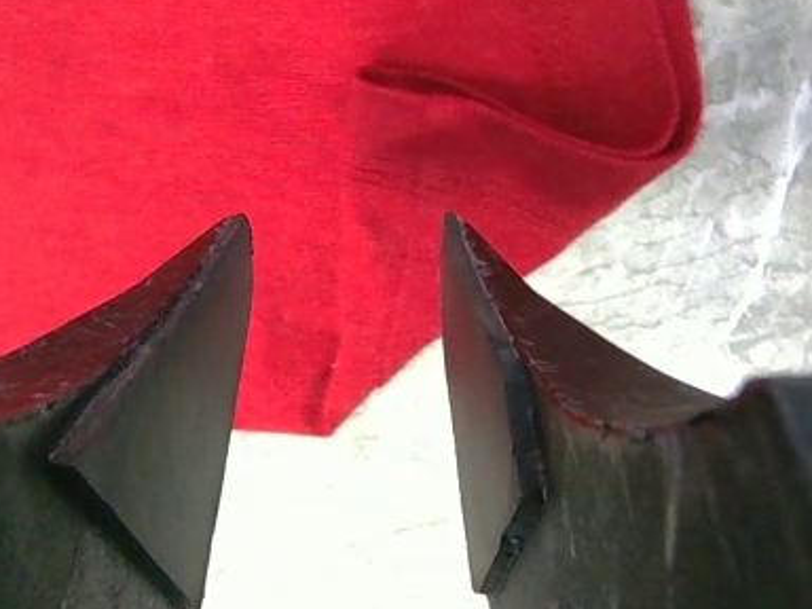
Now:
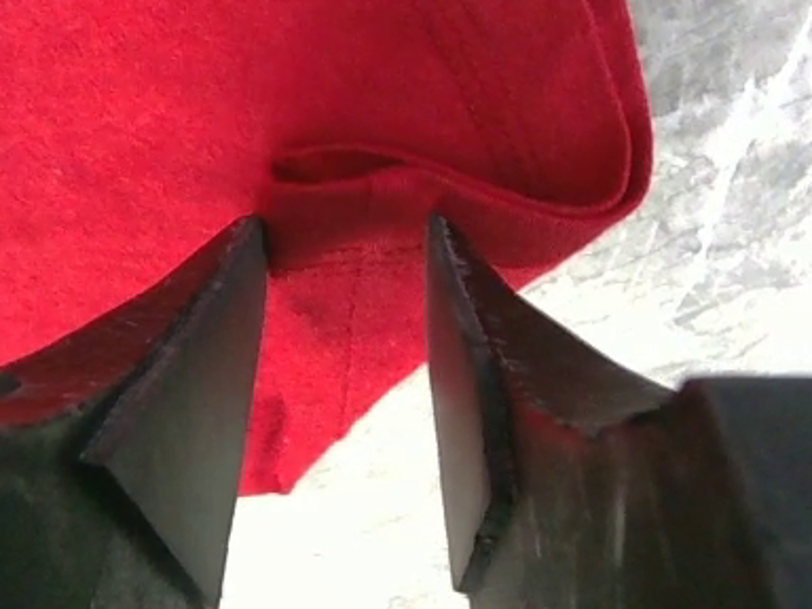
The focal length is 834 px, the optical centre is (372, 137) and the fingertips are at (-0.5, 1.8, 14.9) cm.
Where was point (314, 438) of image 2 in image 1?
[364, 369]
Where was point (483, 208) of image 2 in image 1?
[532, 141]
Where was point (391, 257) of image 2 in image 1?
[446, 185]
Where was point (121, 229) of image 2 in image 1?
[244, 123]
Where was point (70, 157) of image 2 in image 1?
[220, 49]
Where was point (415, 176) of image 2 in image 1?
[474, 108]
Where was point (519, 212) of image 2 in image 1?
[566, 149]
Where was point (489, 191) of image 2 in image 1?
[539, 128]
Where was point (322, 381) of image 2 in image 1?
[376, 304]
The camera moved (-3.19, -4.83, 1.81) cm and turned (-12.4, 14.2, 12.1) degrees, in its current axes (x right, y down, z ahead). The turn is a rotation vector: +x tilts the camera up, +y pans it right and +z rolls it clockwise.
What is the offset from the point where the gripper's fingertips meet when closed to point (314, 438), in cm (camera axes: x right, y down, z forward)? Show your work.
Same point in image 1: (364, 369)
Lens distortion: small
Without the rotation = (364, 369) rotated by (12.4, -14.2, -12.1) degrees = (188, 205)
Shift in y = 205 - 438 = -233 px
Pixels from centre = 205 - 137 = 68 px
Depth = (focal length * move down - pixels from centre * move ahead) / shift = (834 * (-4.83) - 68 * 1.81) / (-233) = (-4028.22 - 123.08) / (-233) = -4151.3 / (-233) = 17.8 cm
Right of the camera = (x - centre x) * depth / focal length = (314 - 372) * 17.8 / 834 = -1.2 cm
Down from the camera = (y - centre y) * depth / focal length = (438 - 137) * 17.8 / 834 = 6.4 cm
From the fingertips = (right, down, depth) - fingertips = (-1.2, 6.4, 17.8) - (-0.5, 1.8, 14.9) = (-0.7, 4.6, 2.9) cm
Between the fingers? no
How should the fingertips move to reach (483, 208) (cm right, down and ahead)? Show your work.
Same point in image 1: (532, 141)
Lens distortion: small
Without the rotation = (532, 141) rotated by (12.4, -14.2, -12.1) degrees = (303, -53)
Shift in y = -53 - 208 = -261 px
Pixels from centre = -53 - 137 = -190 px
Depth = (focal length * move down - pixels from centre * move ahead) / shift = (834 * (-4.83) - (-190) * 1.81) / (-261) = (-4028.22 - (-343.9)) / (-261) = -3684.32 / (-261) = 14.1 cm
Right of the camera = (x - centre x) * depth / focal length = (483 - 372) * 14.1 / 834 = 1.9 cm
Down from the camera = (y - centre y) * depth / focal length = (208 - 137) * 14.1 / 834 = 1.2 cm
From the fingertips = (right, down, depth) - fingertips = (1.9, 1.2, 14.1) - (-0.5, 1.8, 14.9) = (2.4, -0.6, -0.8) cm
Between the fingers? maybe
